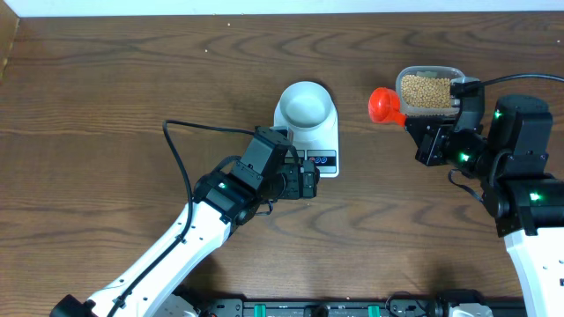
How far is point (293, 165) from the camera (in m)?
0.69
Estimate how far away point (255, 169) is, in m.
0.58
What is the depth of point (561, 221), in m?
0.45
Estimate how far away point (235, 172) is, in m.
0.59
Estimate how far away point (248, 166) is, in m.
0.58
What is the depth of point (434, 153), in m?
0.59
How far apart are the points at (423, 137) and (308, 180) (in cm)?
20.3
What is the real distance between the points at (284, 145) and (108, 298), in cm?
29.7
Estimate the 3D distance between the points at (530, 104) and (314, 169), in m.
0.33
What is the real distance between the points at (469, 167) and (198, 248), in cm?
38.8
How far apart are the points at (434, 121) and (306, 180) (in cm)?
22.9
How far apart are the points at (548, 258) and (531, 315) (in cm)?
7.0
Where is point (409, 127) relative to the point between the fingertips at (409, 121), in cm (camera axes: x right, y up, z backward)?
-0.2, -1.0, 0.7
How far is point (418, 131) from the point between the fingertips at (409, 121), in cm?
2.7
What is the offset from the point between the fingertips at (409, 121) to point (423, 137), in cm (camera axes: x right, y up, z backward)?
1.6, -2.8, 2.3
